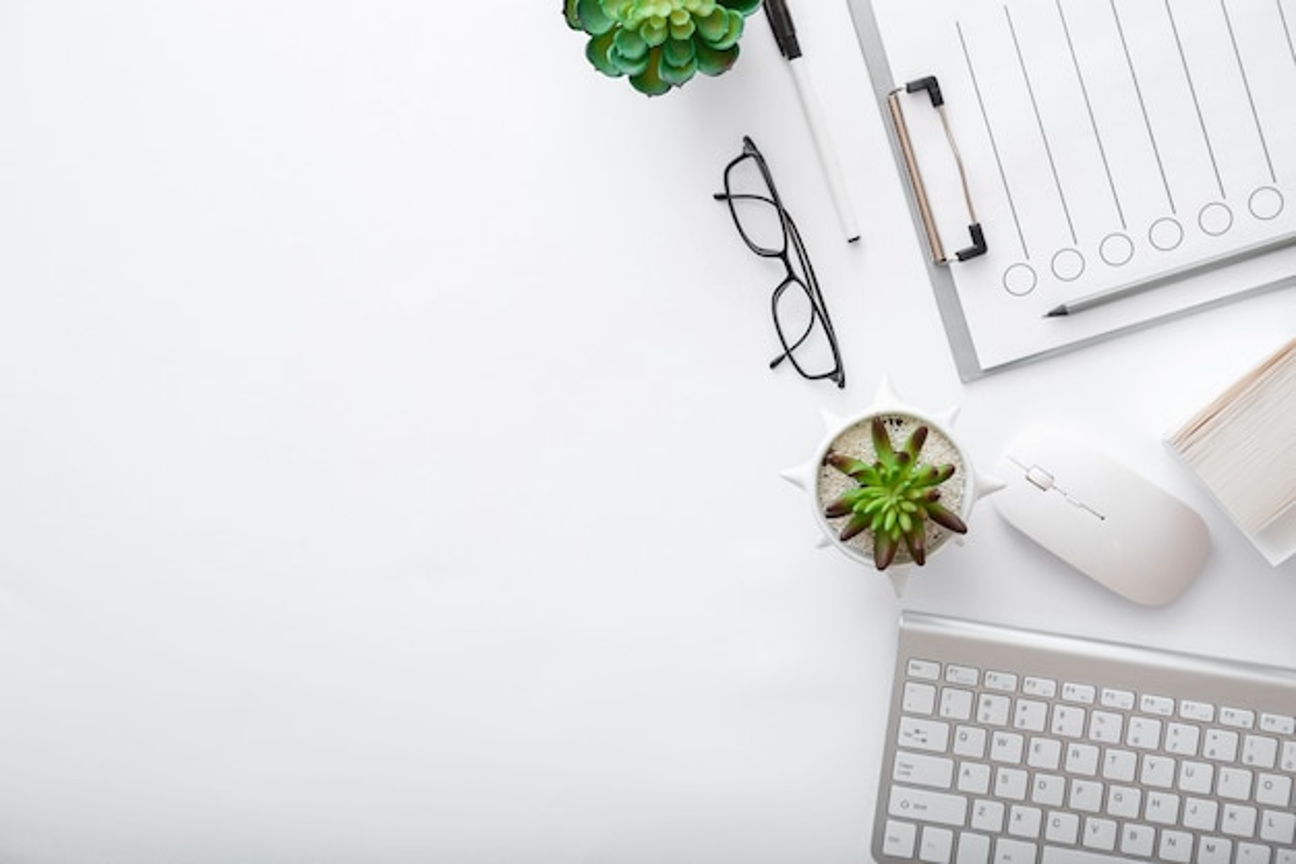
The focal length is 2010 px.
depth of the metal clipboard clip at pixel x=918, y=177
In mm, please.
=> 980 mm
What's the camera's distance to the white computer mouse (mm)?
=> 969 mm
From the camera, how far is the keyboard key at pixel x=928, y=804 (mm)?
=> 995 mm
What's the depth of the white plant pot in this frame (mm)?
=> 938 mm
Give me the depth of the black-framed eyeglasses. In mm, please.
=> 994 mm
